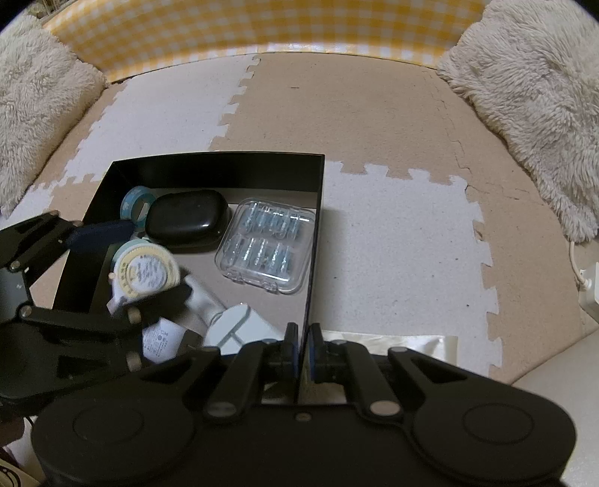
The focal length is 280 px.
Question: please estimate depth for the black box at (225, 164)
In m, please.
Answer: about 0.207 meters

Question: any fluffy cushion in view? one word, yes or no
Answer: Yes

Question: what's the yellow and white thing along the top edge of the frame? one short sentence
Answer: It's a yellow and white checkered fabric or covering.

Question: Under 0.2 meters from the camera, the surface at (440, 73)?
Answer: no

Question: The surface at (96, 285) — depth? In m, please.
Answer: about 0.198 meters

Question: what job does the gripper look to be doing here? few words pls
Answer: sorting small items in a box

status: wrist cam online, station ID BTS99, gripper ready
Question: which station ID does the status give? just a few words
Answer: station ID BTS99

